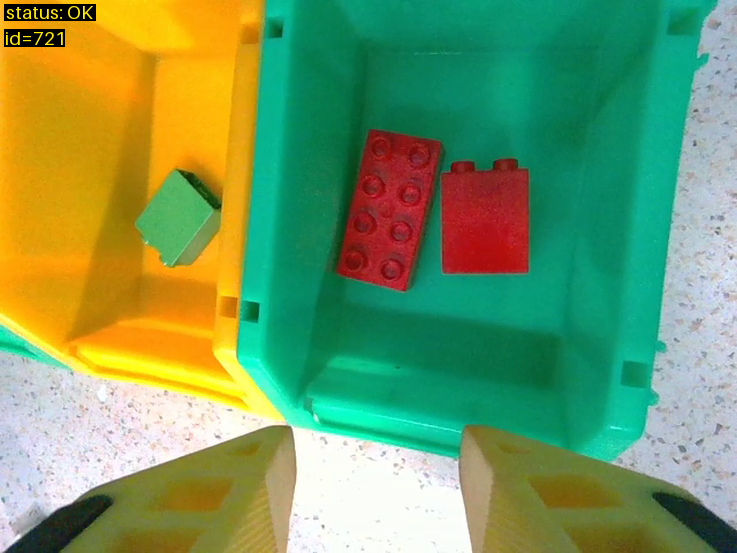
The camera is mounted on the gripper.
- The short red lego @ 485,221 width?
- 3.1 cm
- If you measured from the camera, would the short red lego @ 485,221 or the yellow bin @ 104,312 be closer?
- the short red lego
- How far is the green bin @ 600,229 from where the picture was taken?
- 14.6 cm
